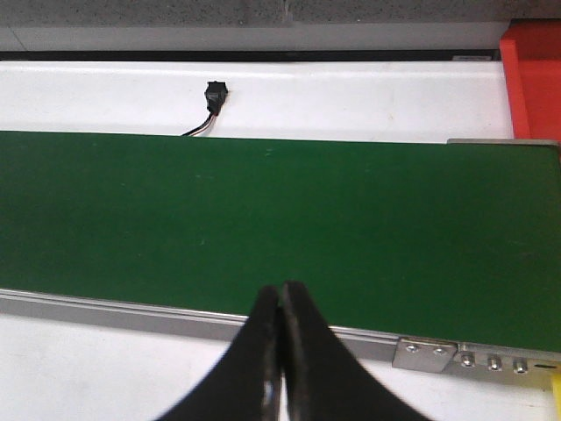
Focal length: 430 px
What two moves in the plane normal to the approach direction would put the TCP in line with the small black connector at x=215, y=93 (cm)? Use a full sentence. Lining the jaws up with the small black connector at x=215, y=93 requires a translation of 7.5 centimetres to the left and 1.4 centimetres up.
How far away is the red tray at x=535, y=79 from the hand's fingertips (cm)? Use a full sentence. The red tray at x=535, y=79 lies roughly 43.8 centimetres from the fingertips.
how far is the small black connector at x=215, y=93 in front of gripper along the direction its pointing
Measure in cm. Use a full sentence. Along the tool axis, the small black connector at x=215, y=93 sits beyond the tool tip by 39.0 centimetres.
